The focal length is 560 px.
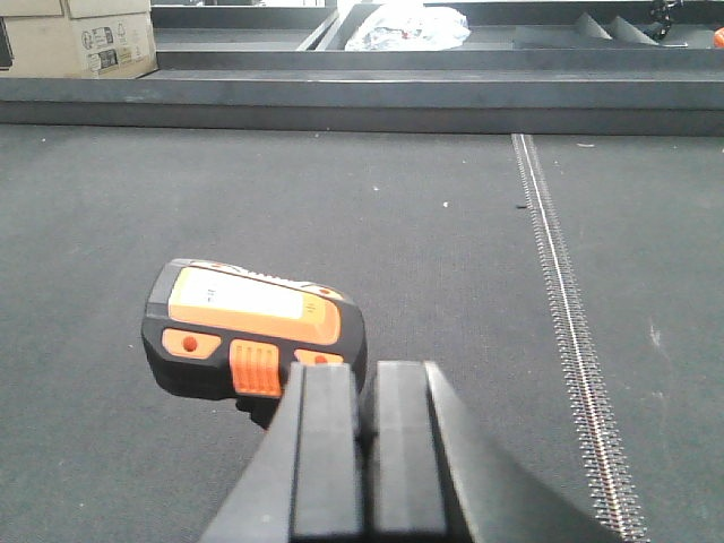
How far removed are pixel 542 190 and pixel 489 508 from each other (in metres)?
0.662

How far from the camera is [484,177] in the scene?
729 millimetres

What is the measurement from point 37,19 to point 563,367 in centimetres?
88.1

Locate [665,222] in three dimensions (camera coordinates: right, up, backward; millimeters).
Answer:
(335, 36, -625)

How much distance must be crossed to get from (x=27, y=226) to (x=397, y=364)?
2.257 feet

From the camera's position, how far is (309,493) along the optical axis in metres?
0.082

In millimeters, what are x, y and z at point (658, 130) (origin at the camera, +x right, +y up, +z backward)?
(422, 176, -804)

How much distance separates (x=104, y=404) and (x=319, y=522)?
42.1 centimetres

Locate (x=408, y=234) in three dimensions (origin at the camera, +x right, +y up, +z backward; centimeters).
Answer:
(5.3, 2.2, -62.5)

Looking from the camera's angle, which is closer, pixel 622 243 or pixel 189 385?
pixel 189 385

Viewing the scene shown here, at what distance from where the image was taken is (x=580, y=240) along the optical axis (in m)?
0.602

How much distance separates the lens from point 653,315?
1.656 feet

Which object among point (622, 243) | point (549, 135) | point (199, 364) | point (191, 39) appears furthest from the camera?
point (191, 39)

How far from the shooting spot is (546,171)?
0.734 m

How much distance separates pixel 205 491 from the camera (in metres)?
0.377

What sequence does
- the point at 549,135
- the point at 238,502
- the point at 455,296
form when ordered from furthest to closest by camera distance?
the point at 549,135
the point at 455,296
the point at 238,502

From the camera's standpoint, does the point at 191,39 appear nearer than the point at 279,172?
No

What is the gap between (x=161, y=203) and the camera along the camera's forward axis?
70.2cm

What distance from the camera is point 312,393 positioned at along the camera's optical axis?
10.5 cm

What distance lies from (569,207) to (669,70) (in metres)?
0.529

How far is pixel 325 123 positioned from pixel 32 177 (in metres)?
0.415

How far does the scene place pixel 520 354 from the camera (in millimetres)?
470

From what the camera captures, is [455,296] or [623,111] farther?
[623,111]
